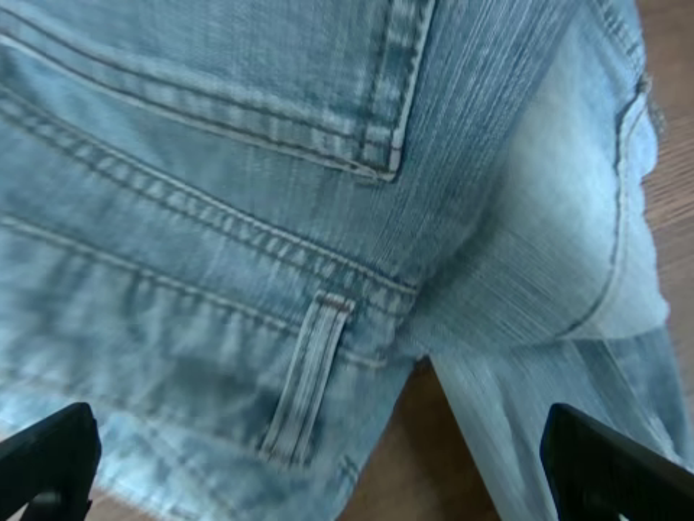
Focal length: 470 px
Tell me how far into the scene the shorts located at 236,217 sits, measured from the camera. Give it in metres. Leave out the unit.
0.185
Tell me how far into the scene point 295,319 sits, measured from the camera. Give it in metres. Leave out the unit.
0.186
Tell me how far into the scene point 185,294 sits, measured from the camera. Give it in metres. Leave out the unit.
0.177
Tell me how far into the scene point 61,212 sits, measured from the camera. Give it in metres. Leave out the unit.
0.170
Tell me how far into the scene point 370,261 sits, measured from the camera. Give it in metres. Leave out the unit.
0.191
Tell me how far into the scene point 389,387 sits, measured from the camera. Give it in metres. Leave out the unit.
0.195
